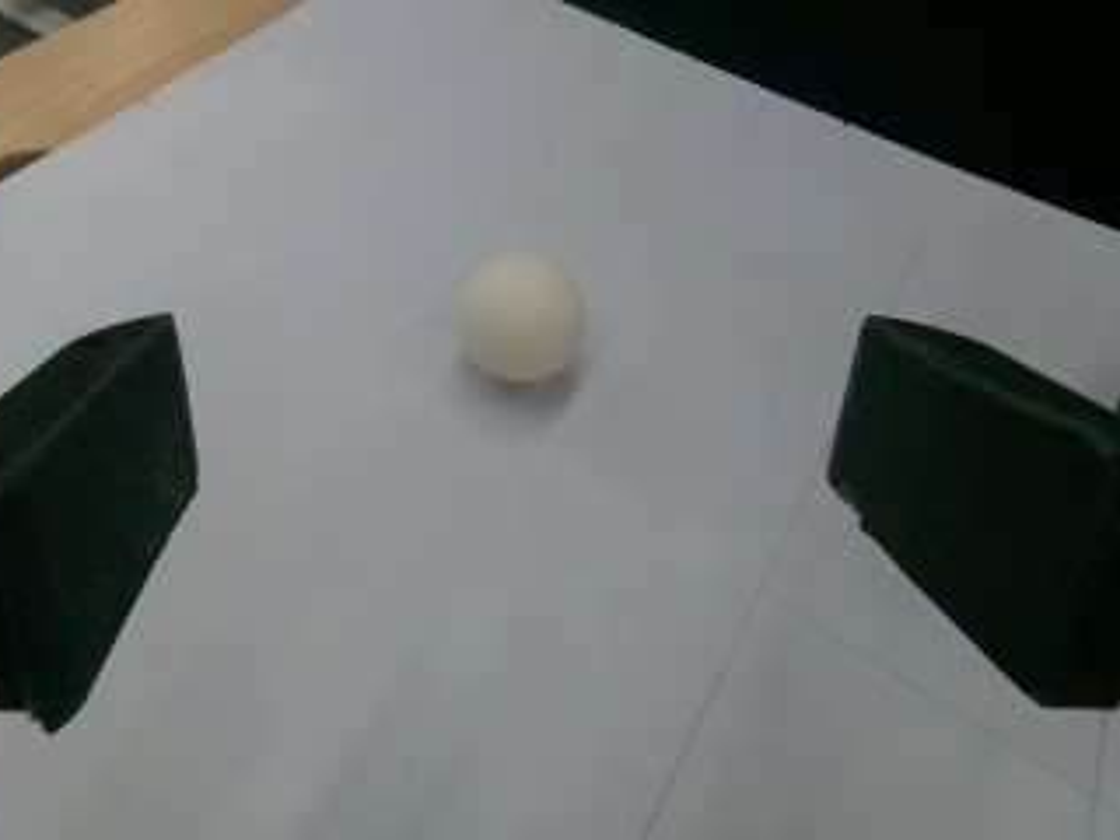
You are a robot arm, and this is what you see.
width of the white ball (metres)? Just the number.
0.039
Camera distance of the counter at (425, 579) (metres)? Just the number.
0.209
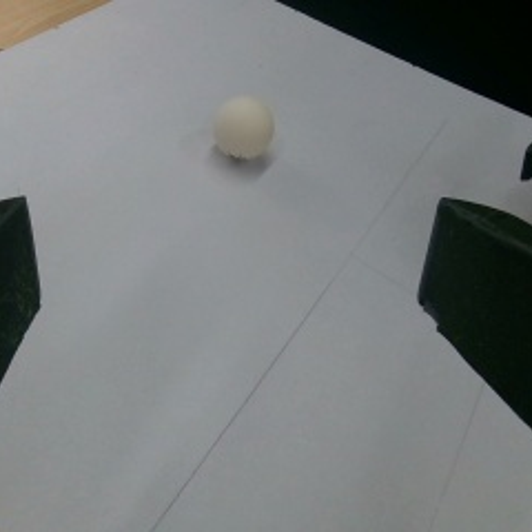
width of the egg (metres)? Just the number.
0.038
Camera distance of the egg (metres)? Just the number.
0.298
